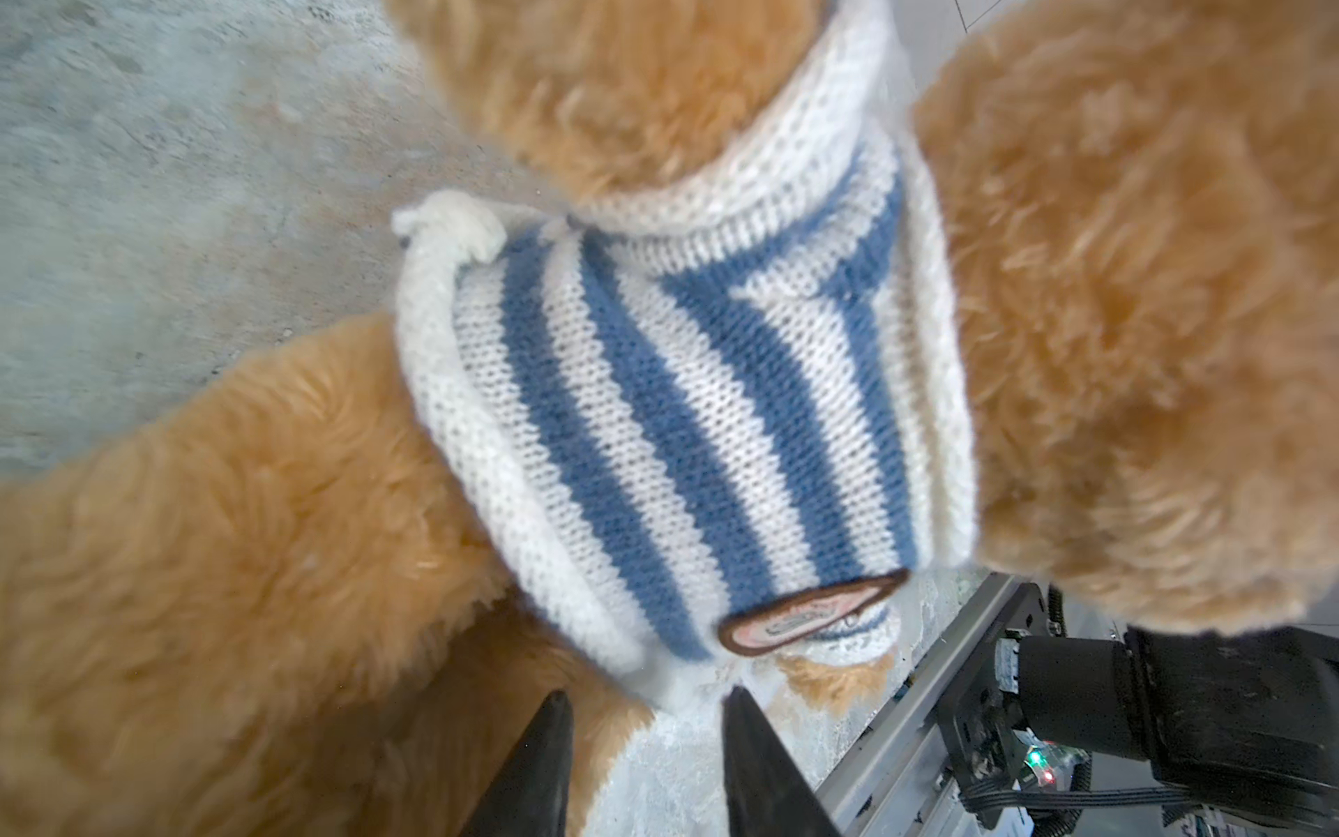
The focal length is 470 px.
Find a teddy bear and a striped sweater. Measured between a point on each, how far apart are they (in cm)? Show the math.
Teddy bear: pixel (1085, 451), depth ≈ 6.8 cm
Striped sweater: pixel (685, 379), depth ≈ 6.9 cm
Offset in the image plane ≈ 5.9 cm
Depth offset = 6.9 - 6.8 = 0.1 cm
Total distance = √(offset in the image plane² + depth offset²) = √(5.9² + 0.1²) = 5.9 cm
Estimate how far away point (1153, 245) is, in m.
0.060
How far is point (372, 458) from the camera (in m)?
0.073
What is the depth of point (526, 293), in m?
0.072
